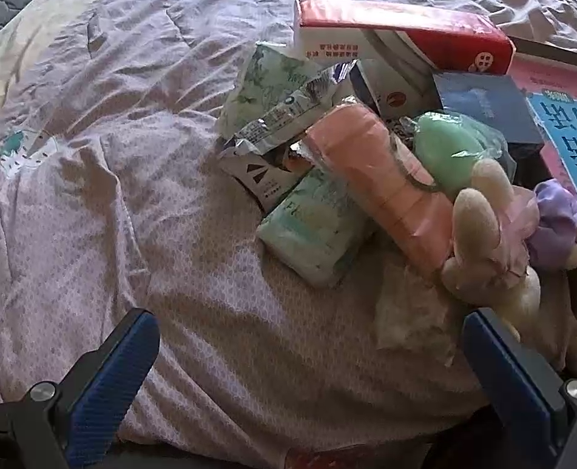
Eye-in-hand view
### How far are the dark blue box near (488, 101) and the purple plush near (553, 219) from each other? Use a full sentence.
The distance separating the dark blue box near (488, 101) and the purple plush near (553, 219) is roughly 9.8cm.

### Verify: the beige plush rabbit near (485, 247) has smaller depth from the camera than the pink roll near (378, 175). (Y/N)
Y.

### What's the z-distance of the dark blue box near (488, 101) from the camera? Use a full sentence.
The dark blue box near (488, 101) is at a depth of 22.7cm.

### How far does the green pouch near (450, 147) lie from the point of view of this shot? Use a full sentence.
The green pouch near (450, 147) is at a depth of 18.6cm.

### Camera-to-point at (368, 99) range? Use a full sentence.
In camera coordinates, the point at (368, 99) has a depth of 23.9cm.

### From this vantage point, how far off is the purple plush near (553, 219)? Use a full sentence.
The estimated depth of the purple plush near (553, 219) from the camera is 18.9cm.

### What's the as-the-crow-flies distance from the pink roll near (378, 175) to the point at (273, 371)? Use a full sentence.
The pink roll near (378, 175) and the point at (273, 371) are 11.6cm apart.

